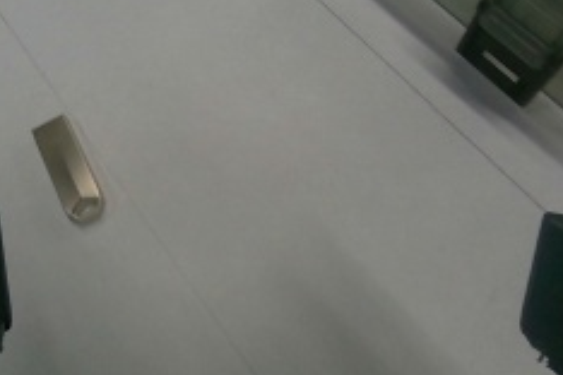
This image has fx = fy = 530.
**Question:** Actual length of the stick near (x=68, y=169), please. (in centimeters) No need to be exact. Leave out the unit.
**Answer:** 4

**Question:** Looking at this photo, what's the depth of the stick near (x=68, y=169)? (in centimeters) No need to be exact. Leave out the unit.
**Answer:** 17

